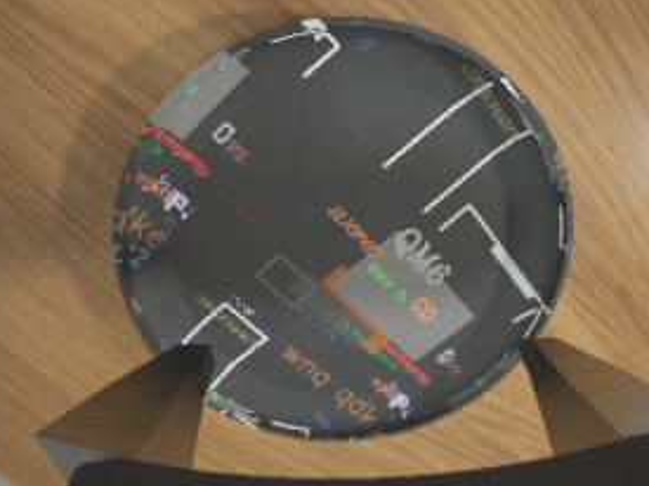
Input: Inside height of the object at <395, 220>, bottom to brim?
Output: 13 millimetres
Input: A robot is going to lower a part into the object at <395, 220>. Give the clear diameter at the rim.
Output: 181 millimetres
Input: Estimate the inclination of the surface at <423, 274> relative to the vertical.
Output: 90°
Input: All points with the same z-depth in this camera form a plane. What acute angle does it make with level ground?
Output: 24°
